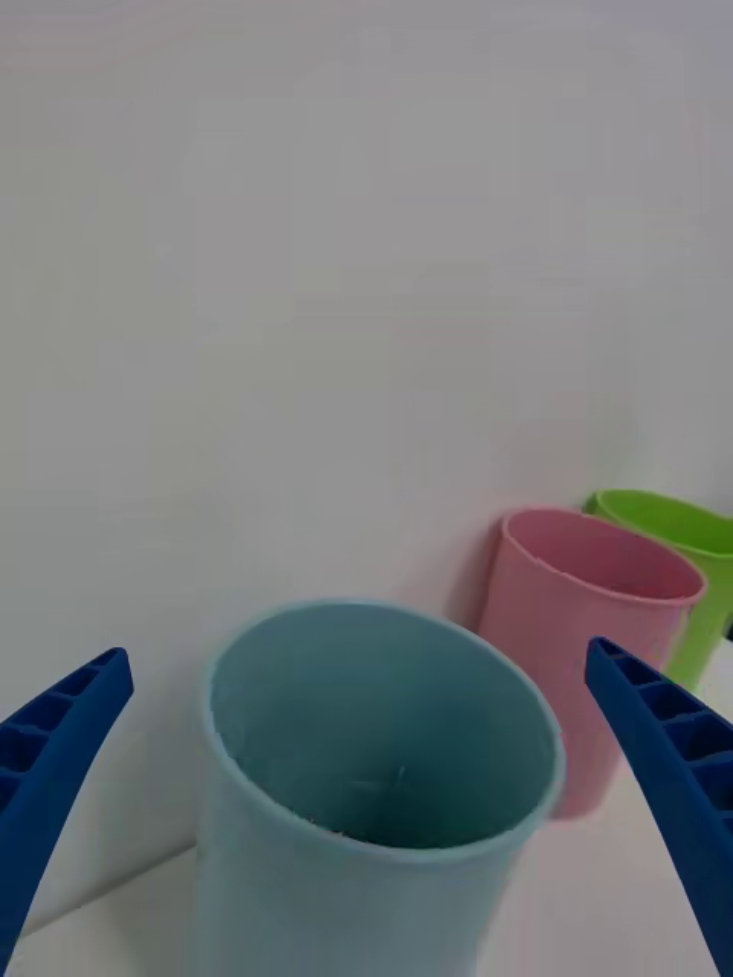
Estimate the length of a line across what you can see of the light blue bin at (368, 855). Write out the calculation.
True size ~ 13.7 cm
Opposite edges: (209, 787), (554, 798)
Size in pixels = sqrt((554 - 209)**2 + (798 - 787)**2) = 345 px
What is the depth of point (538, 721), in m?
0.287
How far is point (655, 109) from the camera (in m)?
0.489
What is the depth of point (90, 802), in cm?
35.7
